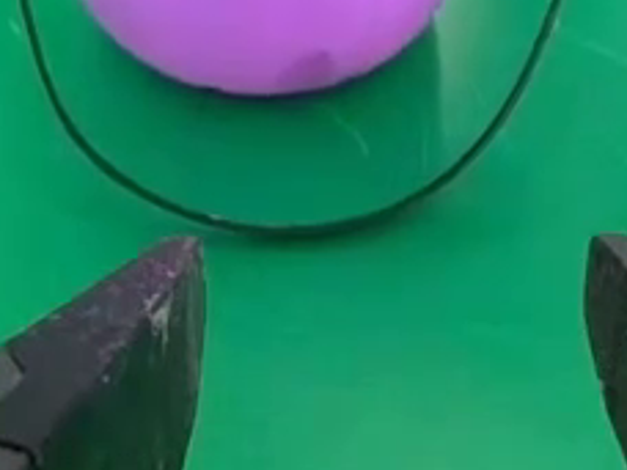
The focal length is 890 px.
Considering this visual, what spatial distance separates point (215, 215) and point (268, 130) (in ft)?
0.140

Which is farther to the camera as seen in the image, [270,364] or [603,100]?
[603,100]

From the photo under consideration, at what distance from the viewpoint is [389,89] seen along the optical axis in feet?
1.118

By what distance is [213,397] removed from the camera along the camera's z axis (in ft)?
0.891

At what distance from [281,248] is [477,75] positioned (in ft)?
0.361

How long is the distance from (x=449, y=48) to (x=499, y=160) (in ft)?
0.192

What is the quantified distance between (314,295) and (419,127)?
8.1cm

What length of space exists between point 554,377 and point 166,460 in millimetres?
209

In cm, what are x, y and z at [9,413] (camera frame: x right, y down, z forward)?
(-2.2, 1.3, 6.6)

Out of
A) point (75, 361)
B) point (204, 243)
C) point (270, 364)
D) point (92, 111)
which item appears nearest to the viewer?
point (75, 361)

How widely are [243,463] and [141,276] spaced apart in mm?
179

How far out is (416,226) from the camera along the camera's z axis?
1.007 feet

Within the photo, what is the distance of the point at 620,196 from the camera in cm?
31.6

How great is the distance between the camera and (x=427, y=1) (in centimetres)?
31.0

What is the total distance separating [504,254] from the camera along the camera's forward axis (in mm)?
301

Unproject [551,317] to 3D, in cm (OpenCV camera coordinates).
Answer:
(7.6, 2.5, 28.9)

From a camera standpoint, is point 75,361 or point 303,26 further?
point 303,26

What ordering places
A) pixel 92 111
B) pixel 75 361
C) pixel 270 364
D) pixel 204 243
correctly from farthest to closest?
pixel 92 111
pixel 204 243
pixel 270 364
pixel 75 361

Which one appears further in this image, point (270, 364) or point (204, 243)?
point (204, 243)

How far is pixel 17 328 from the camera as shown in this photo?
282mm

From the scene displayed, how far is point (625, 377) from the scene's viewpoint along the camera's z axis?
9.8 centimetres

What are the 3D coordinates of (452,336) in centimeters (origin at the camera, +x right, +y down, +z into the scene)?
(4.3, 3.1, 28.4)

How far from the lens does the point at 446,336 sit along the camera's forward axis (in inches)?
11.19
